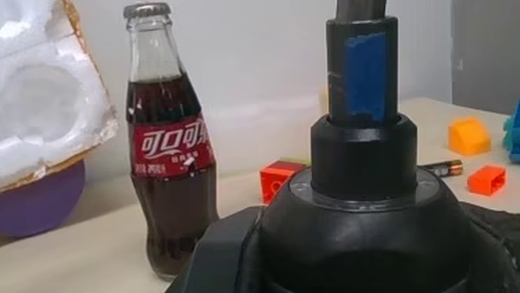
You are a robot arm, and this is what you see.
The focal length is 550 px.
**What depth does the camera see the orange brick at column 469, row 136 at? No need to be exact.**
About 22 in.

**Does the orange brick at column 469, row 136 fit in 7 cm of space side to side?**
Yes.

